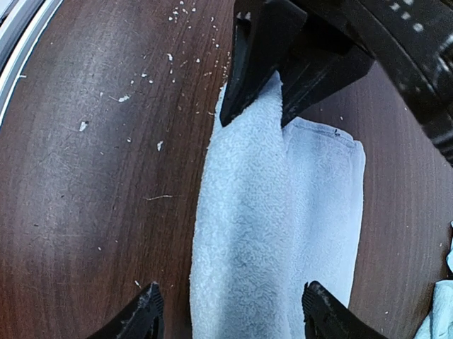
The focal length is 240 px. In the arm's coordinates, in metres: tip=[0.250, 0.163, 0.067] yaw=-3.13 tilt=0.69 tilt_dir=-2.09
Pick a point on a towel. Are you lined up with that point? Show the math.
Towel: pixel (279, 211)
Spot straight below the gripper: (228, 291)
Offset right in the picture ~ 0.024 m
Offset up in the picture ~ 0.036 m
Picture right, in the arm's axes = (cos(yaw), sin(yaw)) = (cos(-3.13), sin(-3.13)) = (-1.000, -0.012)
Picture up, in the arm's axes = (-sin(yaw), cos(yaw)) = (0.012, -1.000)
Move = offset right * picture right + offset up * picture up = 0.024 * (-1.000, -0.012) + 0.036 * (0.012, -1.000) = (-0.024, -0.036) m
Goal = tip + move = (0.250, 0.163) + (-0.024, -0.036) = (0.226, 0.127) m
Distance to move = sqrt((-0.024)**2 + (-0.036)**2) = 0.043 m
Lined up (within 0.02 m)? 0.043 >= 0.02, so no
